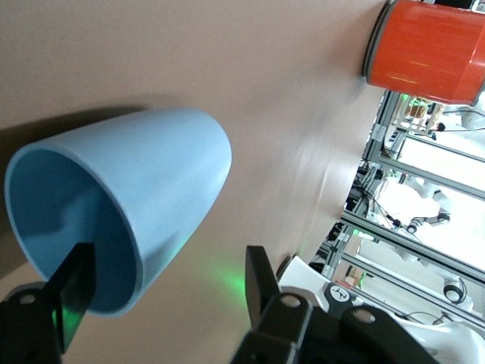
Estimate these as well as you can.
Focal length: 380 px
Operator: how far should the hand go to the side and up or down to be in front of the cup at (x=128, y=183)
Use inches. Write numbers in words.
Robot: one inch to the left and two inches up
